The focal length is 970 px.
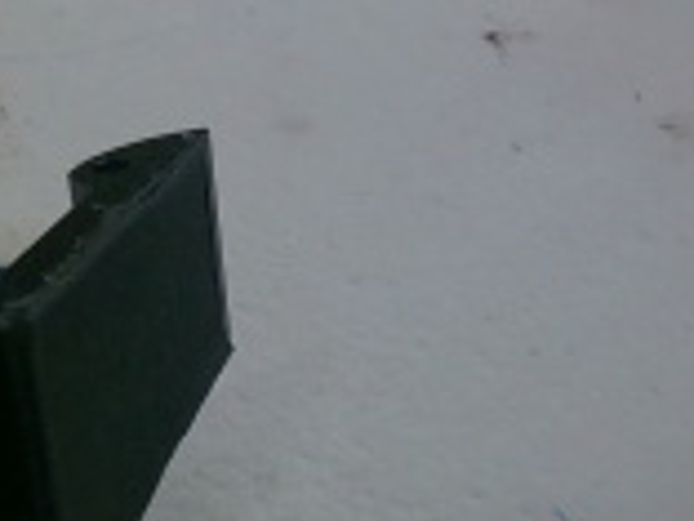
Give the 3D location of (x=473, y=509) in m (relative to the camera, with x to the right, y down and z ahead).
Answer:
(0.019, 0.036, 0.144)

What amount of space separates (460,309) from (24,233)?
0.079 m

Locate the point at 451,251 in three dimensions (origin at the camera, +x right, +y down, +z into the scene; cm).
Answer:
(2.0, -0.2, 18.3)

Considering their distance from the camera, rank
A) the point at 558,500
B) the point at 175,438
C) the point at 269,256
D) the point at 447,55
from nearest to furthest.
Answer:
the point at 175,438, the point at 558,500, the point at 269,256, the point at 447,55

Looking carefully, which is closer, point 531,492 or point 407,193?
point 531,492

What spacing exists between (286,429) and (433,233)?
0.051 m

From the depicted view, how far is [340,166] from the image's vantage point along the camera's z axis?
0.200 metres

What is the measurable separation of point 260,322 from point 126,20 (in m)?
0.102

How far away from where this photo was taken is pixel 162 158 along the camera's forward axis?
97 mm

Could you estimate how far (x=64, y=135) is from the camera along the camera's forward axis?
204mm

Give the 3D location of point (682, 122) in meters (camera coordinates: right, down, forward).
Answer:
(0.078, -0.032, 0.215)

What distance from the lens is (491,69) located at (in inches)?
8.96

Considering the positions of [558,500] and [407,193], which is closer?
[558,500]

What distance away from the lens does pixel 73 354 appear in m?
0.077

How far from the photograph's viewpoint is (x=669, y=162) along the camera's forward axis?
204 mm

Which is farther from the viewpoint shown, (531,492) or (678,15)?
(678,15)

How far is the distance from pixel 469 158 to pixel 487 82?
2.9 centimetres

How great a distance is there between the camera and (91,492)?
8.0 centimetres

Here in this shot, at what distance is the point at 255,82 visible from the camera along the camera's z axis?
220 mm

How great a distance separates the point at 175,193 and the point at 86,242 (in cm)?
1.4

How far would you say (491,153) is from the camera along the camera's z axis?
0.204m

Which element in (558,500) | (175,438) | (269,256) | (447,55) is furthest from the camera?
(447,55)

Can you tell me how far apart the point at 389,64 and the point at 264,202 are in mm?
56
